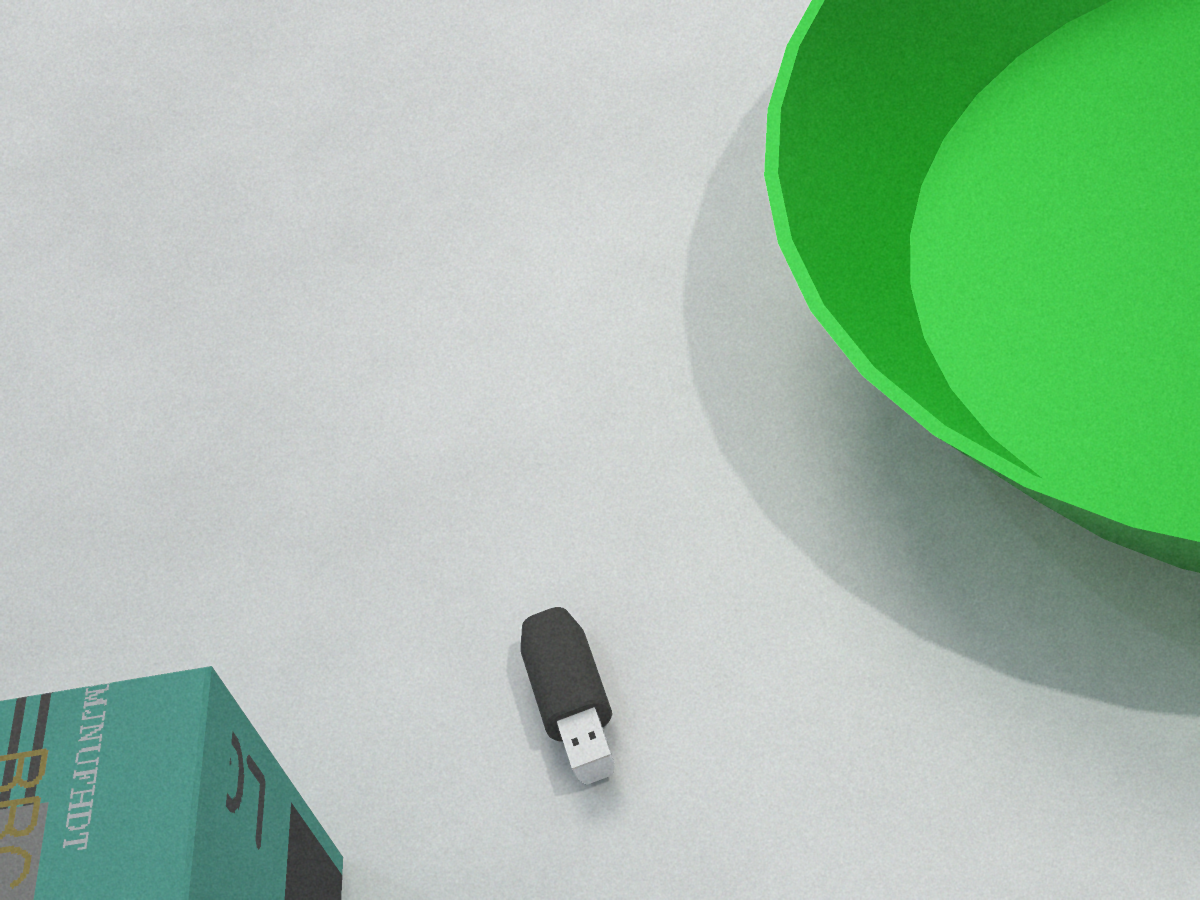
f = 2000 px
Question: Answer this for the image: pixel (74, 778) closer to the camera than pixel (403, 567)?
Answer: Yes

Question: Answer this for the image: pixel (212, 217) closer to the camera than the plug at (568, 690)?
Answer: No

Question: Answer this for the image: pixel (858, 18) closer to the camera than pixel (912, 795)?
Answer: No

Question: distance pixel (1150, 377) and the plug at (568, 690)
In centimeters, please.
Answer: 14.0

